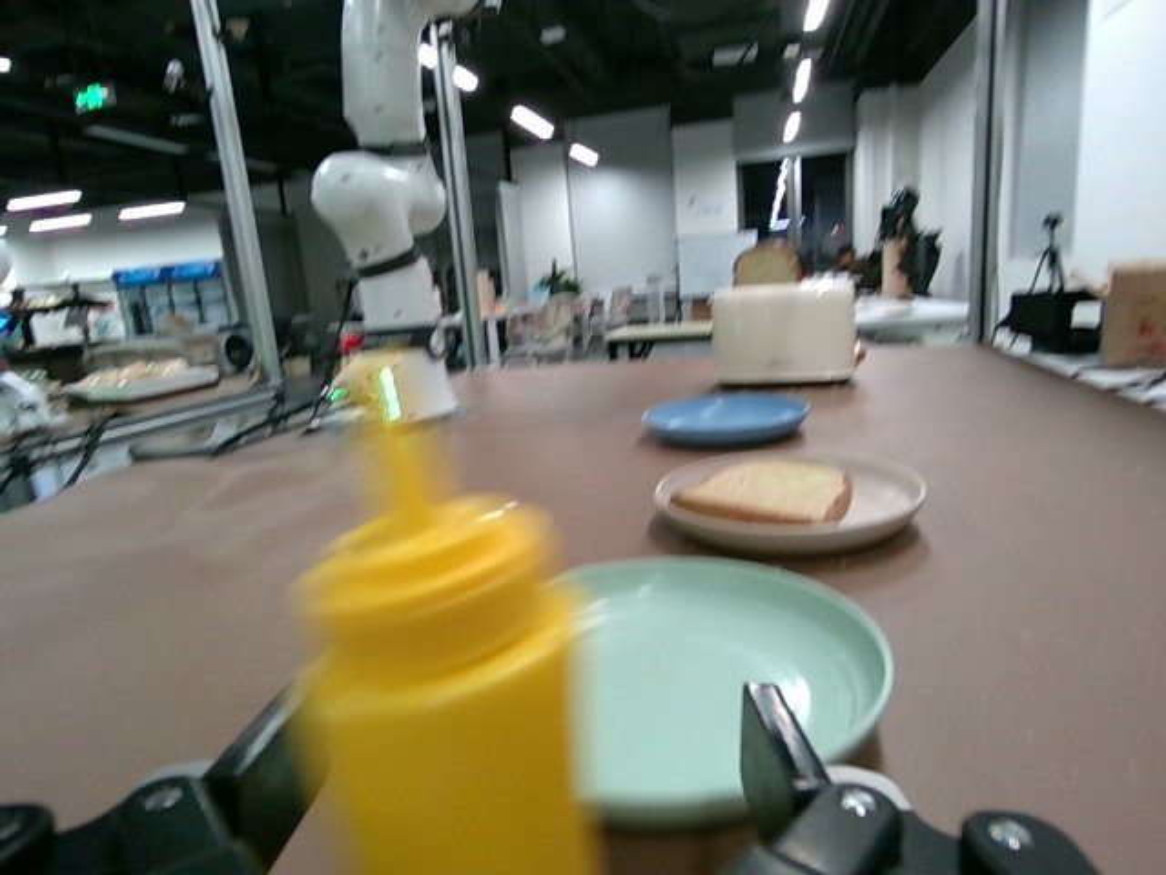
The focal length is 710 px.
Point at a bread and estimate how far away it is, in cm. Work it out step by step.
Position in the image: (747, 491)
Endpoints: (675, 492), (851, 492)
Span in the image = 851 - 675 = 176 px
True span ≈ 13.4 cm
Depth = focal length × true span / span in the image = 710 × 13.4 / 176 = 54.1 cm
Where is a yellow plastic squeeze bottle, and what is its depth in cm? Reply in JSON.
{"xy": [439, 697], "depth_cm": 9.3}
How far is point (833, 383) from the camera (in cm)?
114.1
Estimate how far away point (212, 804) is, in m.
0.108
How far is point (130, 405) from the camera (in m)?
1.788
